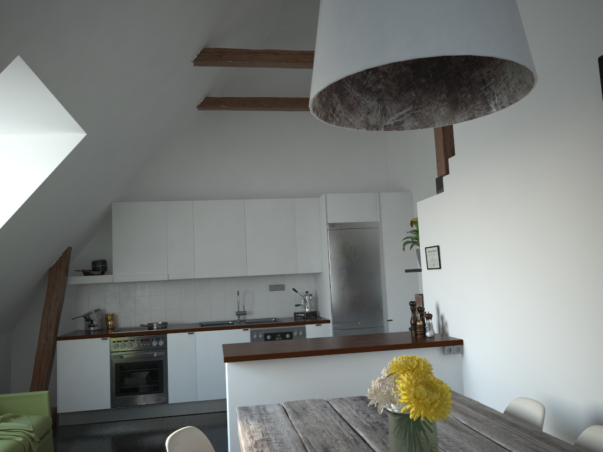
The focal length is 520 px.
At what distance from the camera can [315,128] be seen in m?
6.90

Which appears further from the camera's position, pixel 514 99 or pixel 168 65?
pixel 168 65

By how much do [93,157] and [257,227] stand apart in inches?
87.0

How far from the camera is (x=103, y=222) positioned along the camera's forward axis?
6213mm

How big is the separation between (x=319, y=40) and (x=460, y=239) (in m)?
2.45

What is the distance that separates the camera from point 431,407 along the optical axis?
149 centimetres

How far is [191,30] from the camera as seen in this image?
4.39 meters

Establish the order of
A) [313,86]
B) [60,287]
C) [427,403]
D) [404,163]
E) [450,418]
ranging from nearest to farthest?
1. [427,403]
2. [313,86]
3. [450,418]
4. [60,287]
5. [404,163]

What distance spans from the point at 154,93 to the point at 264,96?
2.37 meters

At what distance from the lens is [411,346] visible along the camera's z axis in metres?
3.63

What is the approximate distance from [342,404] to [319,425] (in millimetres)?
373

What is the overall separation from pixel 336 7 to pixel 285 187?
17.2 ft

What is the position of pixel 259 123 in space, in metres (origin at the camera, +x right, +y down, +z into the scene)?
(-0.54, -1.34, 6.79)

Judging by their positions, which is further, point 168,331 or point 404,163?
point 404,163

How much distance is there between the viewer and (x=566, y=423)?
263cm

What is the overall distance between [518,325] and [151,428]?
3735 mm

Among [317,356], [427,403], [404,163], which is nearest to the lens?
[427,403]

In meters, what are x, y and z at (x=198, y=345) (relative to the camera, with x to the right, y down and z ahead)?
(-1.12, 1.29, 5.65)

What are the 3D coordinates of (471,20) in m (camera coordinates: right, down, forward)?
(0.44, -0.53, 1.35)

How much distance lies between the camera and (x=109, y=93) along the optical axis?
12.7 ft

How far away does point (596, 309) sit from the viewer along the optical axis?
2.40m

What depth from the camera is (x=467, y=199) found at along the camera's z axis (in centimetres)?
358

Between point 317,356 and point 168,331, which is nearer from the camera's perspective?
point 317,356
